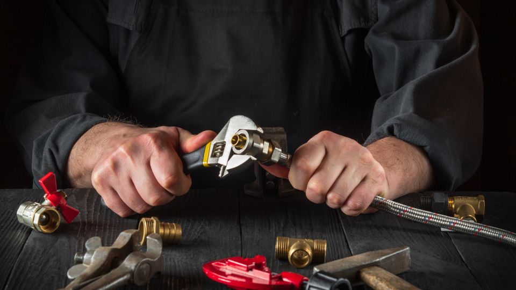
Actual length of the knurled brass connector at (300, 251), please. 0.054 m
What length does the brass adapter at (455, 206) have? 0.077 m
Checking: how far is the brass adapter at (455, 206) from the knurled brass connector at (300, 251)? 0.223 m
